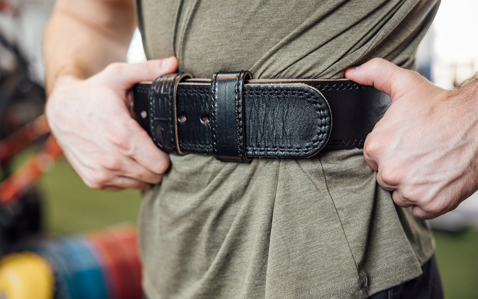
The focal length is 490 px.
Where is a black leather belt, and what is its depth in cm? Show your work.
Position in the image: (256, 115)
Endpoints: (134, 113), (383, 115)
Size in the image = √((383 - 134)² + (115 - 113)²) = 249 px
Actual size ≈ 28.2 cm
Depth = focal length · actual size / size in the image = 490 · 28.2 / 249 = 55.5 cm
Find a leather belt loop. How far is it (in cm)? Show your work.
Position in the image: (229, 116)
Endpoints: (228, 72), (229, 160)
Size in the image = √((229 - 228)² + (160 - 72)²) = 88 px
Actual size ≈ 9.9 cm
Depth = focal length · actual size / size in the image = 490 · 9.9 / 88 = 55.1 cm
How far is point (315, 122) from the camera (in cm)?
53.5
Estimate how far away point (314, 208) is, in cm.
54.7
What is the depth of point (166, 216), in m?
0.645
